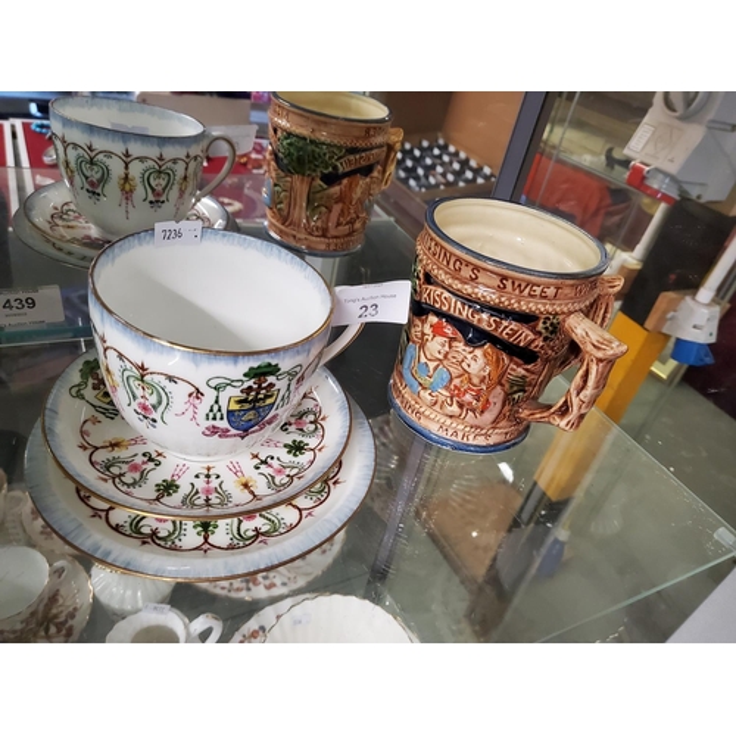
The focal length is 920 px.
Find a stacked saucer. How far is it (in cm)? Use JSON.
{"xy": [196, 495], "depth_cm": 44.2}
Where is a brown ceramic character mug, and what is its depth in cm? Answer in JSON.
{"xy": [501, 324], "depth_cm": 47.6}
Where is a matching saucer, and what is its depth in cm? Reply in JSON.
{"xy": [211, 535], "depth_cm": 43.1}
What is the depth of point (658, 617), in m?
0.610
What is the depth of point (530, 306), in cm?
46.8
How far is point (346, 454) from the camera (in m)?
0.487
